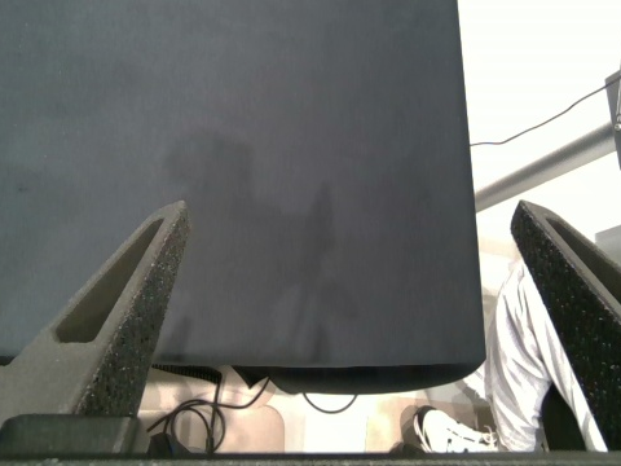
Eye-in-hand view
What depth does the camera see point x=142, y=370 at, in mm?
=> 91 millimeters
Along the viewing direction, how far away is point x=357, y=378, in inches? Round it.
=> 15 inches
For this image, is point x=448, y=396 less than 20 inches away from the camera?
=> no
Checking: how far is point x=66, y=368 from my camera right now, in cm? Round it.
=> 7 centimeters
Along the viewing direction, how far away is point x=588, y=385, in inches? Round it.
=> 4 inches
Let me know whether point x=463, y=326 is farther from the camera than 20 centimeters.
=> yes
